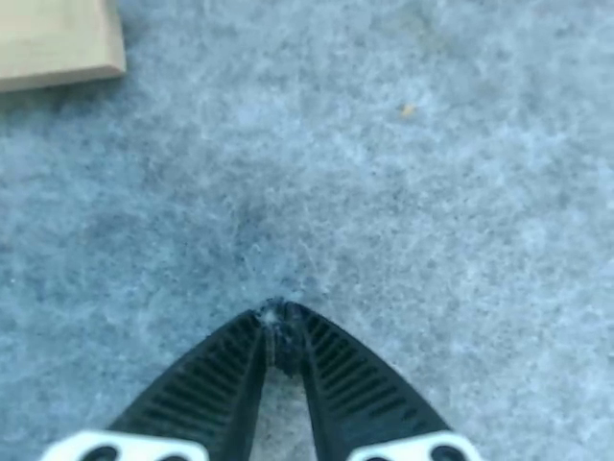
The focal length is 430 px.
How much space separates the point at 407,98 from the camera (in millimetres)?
113

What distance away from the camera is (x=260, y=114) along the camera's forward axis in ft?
0.372

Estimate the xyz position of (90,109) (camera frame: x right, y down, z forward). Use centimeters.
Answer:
(-6.0, -3.2, 11.4)

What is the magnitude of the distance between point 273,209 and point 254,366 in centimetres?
4.0

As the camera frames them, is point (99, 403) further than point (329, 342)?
Yes

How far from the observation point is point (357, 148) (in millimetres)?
114

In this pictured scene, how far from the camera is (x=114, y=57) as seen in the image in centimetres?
10.9

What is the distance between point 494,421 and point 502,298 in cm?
3.5

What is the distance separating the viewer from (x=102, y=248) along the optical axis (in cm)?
11.9

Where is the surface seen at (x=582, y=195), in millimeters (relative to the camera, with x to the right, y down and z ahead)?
(70, -9, 114)

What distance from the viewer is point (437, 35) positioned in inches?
4.40

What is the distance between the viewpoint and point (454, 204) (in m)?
0.115

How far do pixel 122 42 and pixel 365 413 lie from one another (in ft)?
0.353

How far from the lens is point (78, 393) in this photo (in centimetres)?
12.3

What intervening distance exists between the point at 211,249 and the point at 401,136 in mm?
59
